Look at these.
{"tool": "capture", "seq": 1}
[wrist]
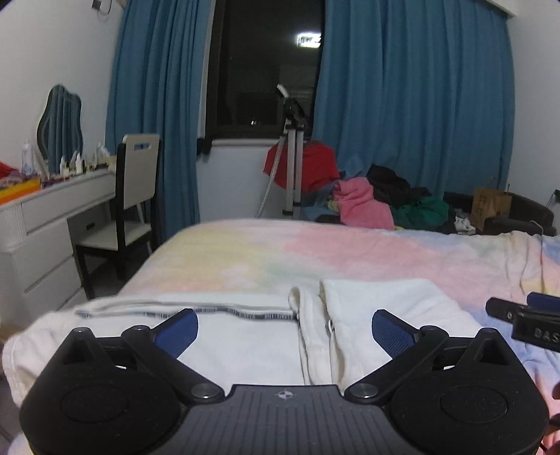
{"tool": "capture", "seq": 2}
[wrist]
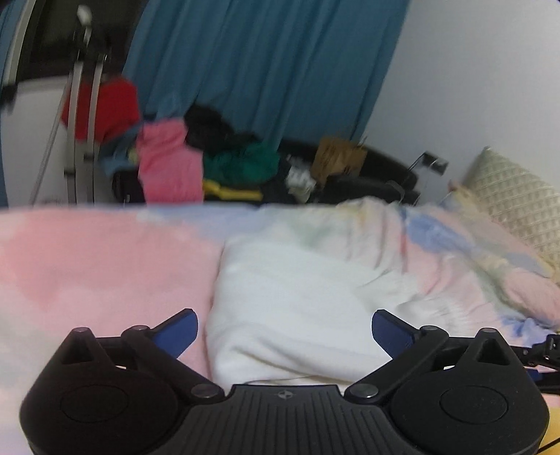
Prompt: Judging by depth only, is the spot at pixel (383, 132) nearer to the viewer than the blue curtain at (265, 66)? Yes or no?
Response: No

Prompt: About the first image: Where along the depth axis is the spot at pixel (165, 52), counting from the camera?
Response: It's about 1.45 m away.

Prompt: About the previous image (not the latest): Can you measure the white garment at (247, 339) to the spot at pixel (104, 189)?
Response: Roughly 1.35 m in a straight line.

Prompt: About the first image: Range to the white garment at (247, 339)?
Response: About 0.35 m from the camera.

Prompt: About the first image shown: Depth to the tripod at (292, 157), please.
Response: Its depth is about 1.28 m.

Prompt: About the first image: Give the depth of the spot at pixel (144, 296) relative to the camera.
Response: The spot at pixel (144, 296) sits about 0.42 m away.

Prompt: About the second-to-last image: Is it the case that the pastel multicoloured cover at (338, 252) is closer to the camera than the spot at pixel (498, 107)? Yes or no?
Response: Yes

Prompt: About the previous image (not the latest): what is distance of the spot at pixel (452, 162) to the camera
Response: Somewhere near 1.67 m.

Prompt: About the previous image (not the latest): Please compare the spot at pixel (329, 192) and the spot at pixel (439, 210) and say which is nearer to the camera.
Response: The closer one is the spot at pixel (439, 210).

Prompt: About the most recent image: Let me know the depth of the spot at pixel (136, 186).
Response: Depth: 1.05 m.

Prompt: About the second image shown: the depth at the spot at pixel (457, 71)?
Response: Looks like 1.32 m.

